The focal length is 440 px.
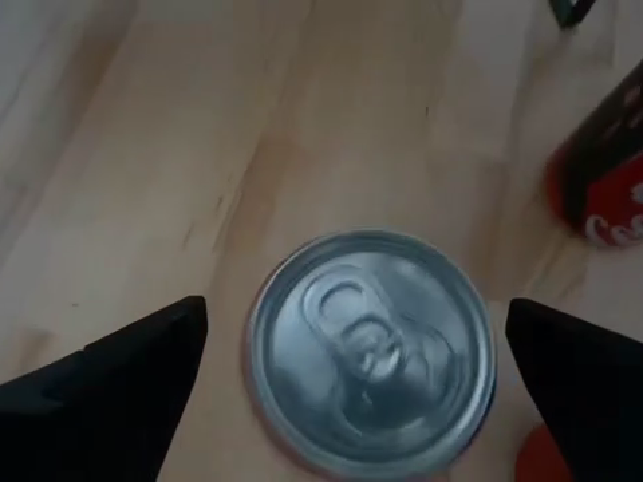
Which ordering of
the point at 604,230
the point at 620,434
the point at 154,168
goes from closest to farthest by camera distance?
the point at 620,434
the point at 604,230
the point at 154,168

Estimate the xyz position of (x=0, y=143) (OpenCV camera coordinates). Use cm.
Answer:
(-19.4, -5.9, 26.0)

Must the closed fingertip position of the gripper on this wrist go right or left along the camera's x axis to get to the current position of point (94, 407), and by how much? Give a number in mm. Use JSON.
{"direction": "left", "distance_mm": 44}

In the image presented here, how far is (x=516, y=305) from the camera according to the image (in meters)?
0.105

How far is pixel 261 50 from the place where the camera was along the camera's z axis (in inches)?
10.72

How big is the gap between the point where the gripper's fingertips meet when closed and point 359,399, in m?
0.108

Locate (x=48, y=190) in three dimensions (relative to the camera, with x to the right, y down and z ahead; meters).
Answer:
(-0.157, -0.029, 0.249)

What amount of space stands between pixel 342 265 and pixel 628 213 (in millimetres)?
129

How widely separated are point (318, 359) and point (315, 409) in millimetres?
23

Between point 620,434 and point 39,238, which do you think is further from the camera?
point 39,238

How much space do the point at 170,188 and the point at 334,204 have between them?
0.093 metres

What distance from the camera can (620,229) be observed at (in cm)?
19.8

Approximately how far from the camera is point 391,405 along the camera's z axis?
20.1cm

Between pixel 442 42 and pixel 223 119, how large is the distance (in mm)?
143

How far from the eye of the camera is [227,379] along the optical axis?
212mm

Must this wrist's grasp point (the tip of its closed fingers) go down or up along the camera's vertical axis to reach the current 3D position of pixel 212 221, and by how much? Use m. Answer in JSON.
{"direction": "up", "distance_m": 0.031}

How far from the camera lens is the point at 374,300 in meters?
0.215

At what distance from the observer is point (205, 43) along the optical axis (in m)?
0.276

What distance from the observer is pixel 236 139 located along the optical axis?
253mm

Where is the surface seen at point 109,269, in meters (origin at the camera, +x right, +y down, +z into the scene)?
(-0.114, 0.015, 0.232)

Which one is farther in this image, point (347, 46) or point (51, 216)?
point (347, 46)

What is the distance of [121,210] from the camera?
243mm

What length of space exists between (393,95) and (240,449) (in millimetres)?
208

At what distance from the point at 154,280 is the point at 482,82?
0.219 m

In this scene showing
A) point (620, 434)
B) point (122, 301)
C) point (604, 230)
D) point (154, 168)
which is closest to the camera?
point (620, 434)

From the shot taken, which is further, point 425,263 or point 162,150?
point 162,150

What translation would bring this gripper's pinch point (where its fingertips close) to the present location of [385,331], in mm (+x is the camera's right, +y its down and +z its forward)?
(21, 24, 101)
